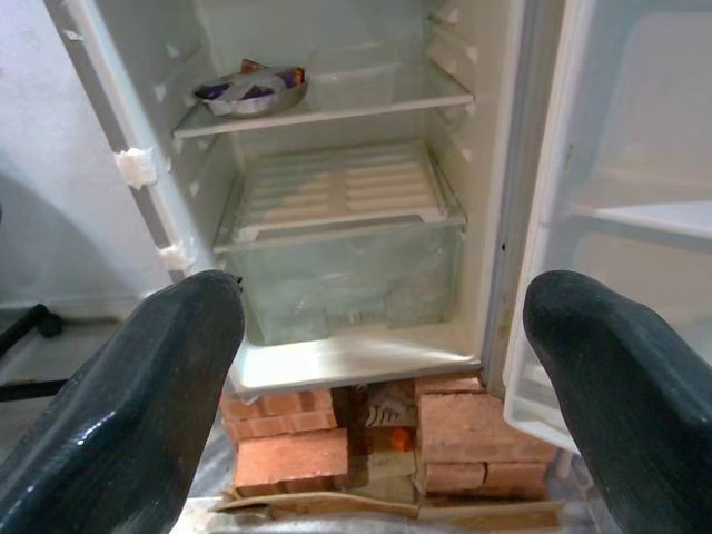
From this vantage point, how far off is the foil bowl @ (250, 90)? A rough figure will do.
0.57 m.
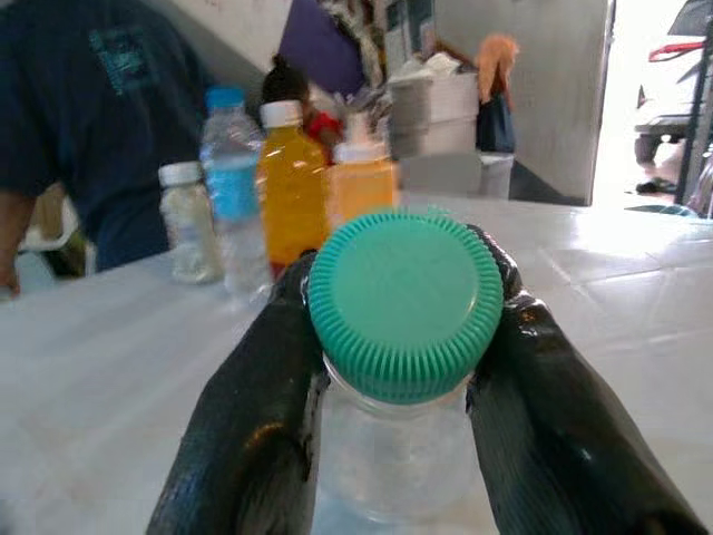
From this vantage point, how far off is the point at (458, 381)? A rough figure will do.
0.07 m.
